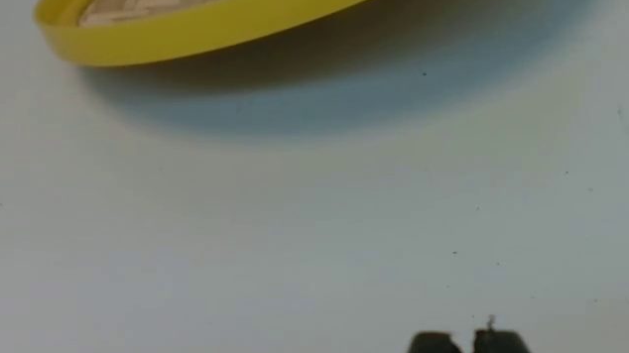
Question: Check whether point (27,185) lies at a greater depth than point (471,242).
Answer: Yep.

Question: How far is point (108,206) from where the picture was taken?
Answer: 370 millimeters.

Question: the depth at point (124,315)?
Answer: 324 millimeters.

Question: Please tell me the depth of point (59,15) as seen from the camera.
Answer: 435 millimeters.

Question: Say the depth of point (331,251).
Answer: 326 millimeters.

Question: What's the z-distance of point (195,10) from the camera?
Answer: 324 millimeters.

Question: Distance from point (331,251) to point (27,185)?
Answer: 140 millimeters.

Question: If I drew a straight line from point (471,242) to point (124,315), how long would it be?
Answer: 123 millimeters.

